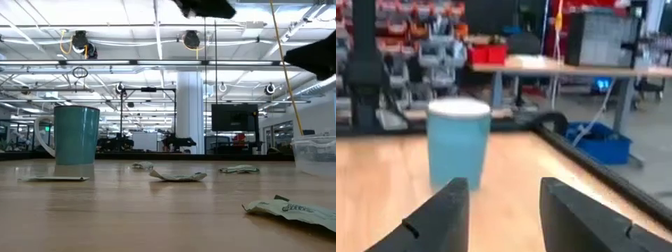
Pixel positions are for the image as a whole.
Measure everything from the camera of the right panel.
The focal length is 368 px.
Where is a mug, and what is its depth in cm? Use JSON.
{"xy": [459, 141], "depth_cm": 49.3}
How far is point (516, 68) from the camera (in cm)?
238.0
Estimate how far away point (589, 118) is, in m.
3.561
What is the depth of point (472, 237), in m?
0.424
